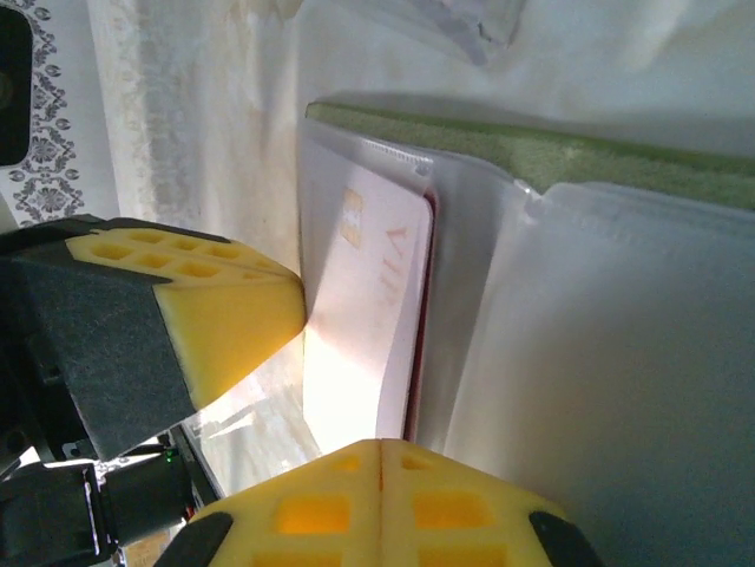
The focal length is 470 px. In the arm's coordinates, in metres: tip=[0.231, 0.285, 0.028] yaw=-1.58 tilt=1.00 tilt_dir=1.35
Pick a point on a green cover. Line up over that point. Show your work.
Green cover: at (544, 158)
Spot straight below the gripper: (448, 435)
Error right in the image ≈ 0.018 m
Error up in the image ≈ 0.059 m
Image right, in the arm's axes = (cos(yaw), sin(yaw)) = (cos(-1.58), sin(-1.58)) = (-0.009, -1.000)
Image up, in the arm's axes = (-sin(yaw), cos(yaw)) = (1.000, -0.009)
Move = error right × image right + error up × image up = 0.018 × (-0.009, -1.000) + 0.059 × (1.000, -0.009) = (0.059, -0.019) m
Target = tip + move = (0.231, 0.285) + (0.059, -0.019) = (0.290, 0.266) m
Distance to move = √(0.059² + (-0.019)²) = 0.062 m
Lined up already (within 0.02 m)? 0.062 ≥ 0.02, so no
